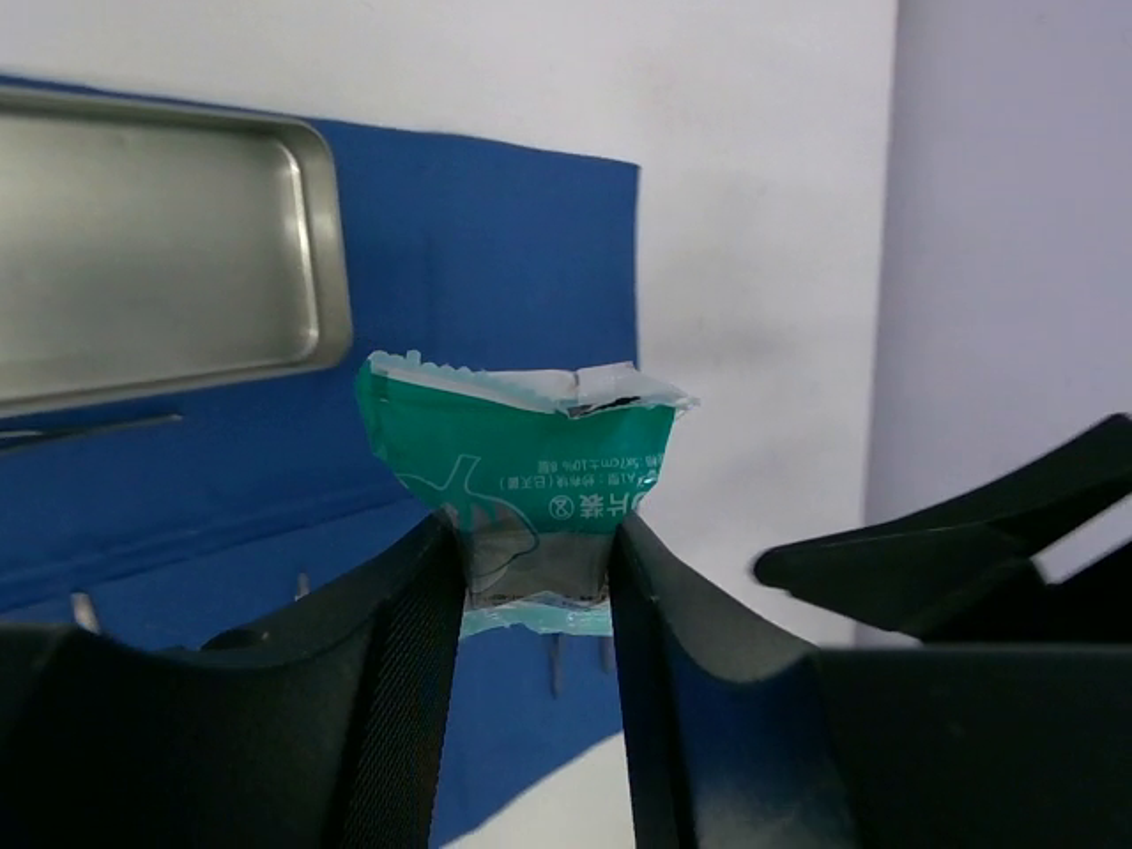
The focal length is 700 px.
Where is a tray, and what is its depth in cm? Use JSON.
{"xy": [170, 234], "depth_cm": 24.1}
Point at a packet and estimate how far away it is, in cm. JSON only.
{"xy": [536, 460], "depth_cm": 11.7}
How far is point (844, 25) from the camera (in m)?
0.545
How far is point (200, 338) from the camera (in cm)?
25.3
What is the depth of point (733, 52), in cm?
45.0
